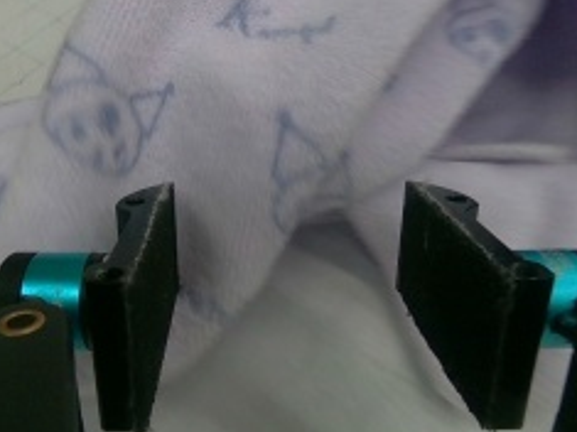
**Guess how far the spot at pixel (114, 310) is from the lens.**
68 mm

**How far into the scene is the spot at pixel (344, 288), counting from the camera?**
144 mm

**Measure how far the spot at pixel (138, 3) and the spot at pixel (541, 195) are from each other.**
120 mm

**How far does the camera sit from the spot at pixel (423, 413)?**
126 mm

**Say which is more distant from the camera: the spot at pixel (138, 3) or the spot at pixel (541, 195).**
the spot at pixel (541, 195)

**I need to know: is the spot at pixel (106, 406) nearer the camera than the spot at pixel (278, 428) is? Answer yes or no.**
yes

